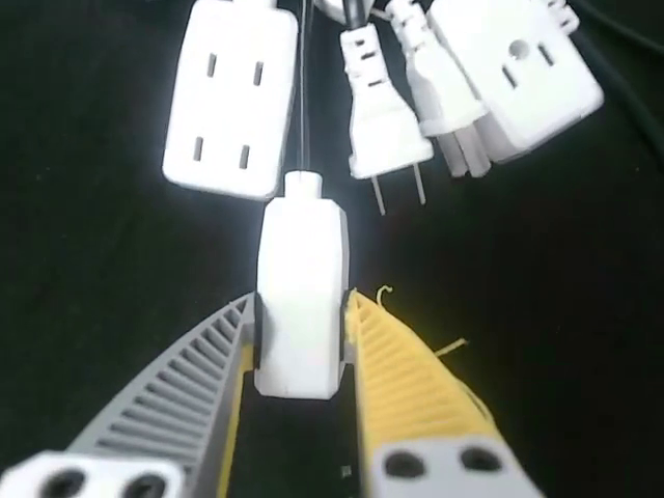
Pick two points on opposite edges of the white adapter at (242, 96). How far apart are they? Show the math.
Real size ≈ 3.2 cm
Edge pixels: (175, 86), (290, 104)
Size in the image = √((290 - 175)² + (104 - 86)²) = 116 px
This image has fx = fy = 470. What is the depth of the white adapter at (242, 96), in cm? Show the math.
Distance from the camera = focal length × real size / size in the image = 470 × 3.2 / 116 = 13.0 cm
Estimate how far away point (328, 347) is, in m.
0.126
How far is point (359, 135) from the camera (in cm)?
13.3
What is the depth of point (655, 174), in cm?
15.9
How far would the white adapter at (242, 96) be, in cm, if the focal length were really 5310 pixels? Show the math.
Distance from the camera = focal length × real size / size in the image = 5310 × 3.2 / 116 = 146.5 cm
